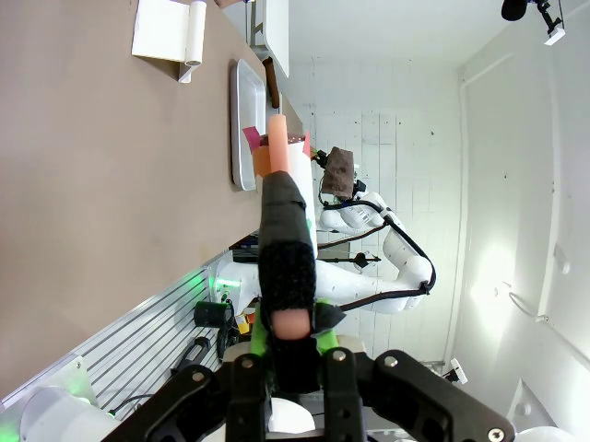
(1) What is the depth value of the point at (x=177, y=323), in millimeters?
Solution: 827 mm
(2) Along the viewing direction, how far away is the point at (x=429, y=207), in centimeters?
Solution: 379.9 cm
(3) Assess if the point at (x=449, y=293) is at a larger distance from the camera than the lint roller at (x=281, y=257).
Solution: yes
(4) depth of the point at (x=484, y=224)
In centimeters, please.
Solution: 315.5 cm
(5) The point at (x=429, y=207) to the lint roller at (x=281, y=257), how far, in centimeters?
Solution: 401.5 cm
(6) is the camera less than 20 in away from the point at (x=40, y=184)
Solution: yes
